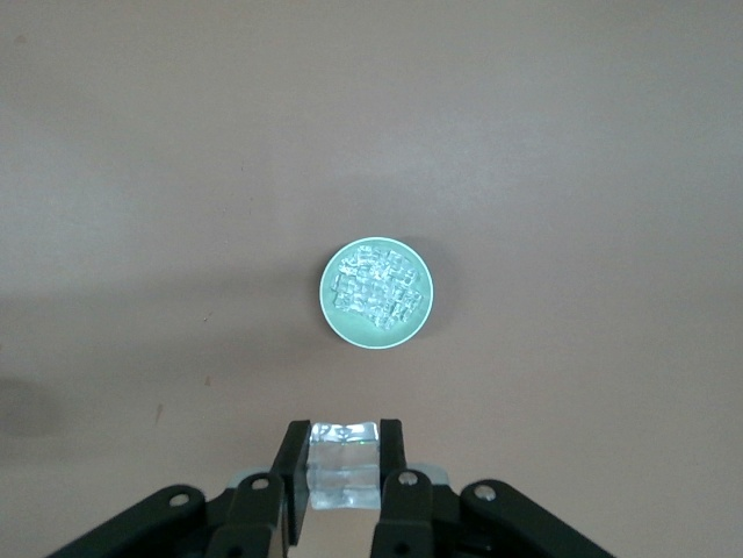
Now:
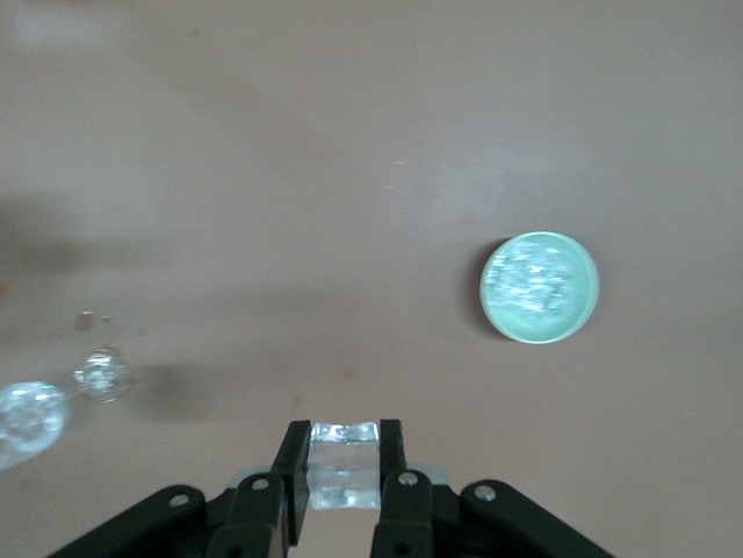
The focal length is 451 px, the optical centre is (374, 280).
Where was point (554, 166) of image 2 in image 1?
[398, 168]
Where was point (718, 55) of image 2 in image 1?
[555, 51]
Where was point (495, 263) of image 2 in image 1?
[335, 267]
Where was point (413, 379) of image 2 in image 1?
[271, 385]
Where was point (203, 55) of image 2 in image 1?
[31, 63]
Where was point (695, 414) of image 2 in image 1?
[553, 410]
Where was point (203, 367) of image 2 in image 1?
[63, 380]
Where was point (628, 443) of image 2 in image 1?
[488, 440]
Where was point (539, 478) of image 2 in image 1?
hidden
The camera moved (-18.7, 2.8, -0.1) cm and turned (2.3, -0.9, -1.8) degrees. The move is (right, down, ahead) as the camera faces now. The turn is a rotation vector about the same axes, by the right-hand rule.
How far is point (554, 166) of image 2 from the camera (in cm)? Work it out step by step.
Same point in image 1: (398, 168)
Lens distortion: small
Corrected for the turn = (398, 168) rotated by (-2.3, 0.9, 1.8) degrees = (408, 188)
Disparity in x = 408 - 554 = -146 px
Pixels from centre = 408 - 374 = 34 px
Depth = (focal length * move right - pixels from centre * move ahead) / disparity = (451 * (-18.7) - 34 * (-0.1)) / (-146) = (-8433.7 - (-3.4)) / (-146) = -8430.3 / (-146) = 57.7 cm
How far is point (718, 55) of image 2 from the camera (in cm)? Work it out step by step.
Same point in image 1: (555, 51)
Lens distortion: small
Corrected for the turn = (555, 51) rotated by (-2.3, 0.9, 1.8) degrees = (566, 78)
Disparity in x = 566 - 718 = -152 px
Pixels from centre = 566 - 374 = 192 px
Depth = (focal length * move right - pixels from centre * move ahead) / disparity = (451 * (-18.7) - 192 * (-0.1)) / (-152) = (-8433.7 - (-19.2)) / (-152) = -8414.5 / (-152) = 55.4 cm
